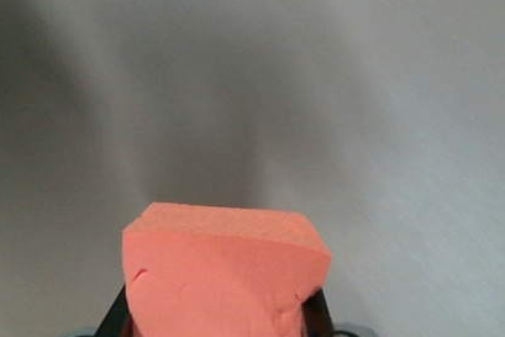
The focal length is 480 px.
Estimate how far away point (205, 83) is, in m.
0.28
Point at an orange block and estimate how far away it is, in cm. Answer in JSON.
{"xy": [220, 278], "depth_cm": 12.9}
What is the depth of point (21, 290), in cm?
30.3
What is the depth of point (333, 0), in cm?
26.6
